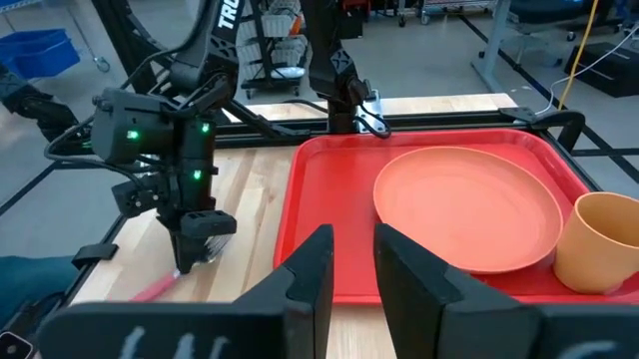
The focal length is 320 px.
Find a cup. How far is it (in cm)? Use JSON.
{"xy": [597, 245], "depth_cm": 31.2}
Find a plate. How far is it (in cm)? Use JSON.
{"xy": [457, 197], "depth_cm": 49.4}
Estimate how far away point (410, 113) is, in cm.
69.1
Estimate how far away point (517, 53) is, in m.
2.959
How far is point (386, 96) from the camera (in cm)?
260.2
